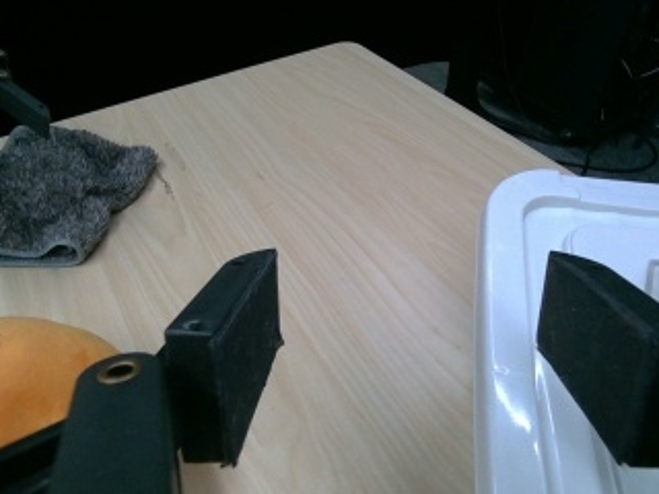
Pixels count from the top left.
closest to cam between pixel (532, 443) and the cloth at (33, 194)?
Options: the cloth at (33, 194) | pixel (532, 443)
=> pixel (532, 443)
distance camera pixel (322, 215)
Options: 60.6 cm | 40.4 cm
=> 40.4 cm
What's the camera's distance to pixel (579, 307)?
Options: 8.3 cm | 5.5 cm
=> 8.3 cm
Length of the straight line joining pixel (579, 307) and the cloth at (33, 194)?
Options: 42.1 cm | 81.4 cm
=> 42.1 cm
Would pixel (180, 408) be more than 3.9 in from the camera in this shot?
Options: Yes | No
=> No
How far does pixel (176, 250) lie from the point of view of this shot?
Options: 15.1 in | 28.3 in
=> 15.1 in
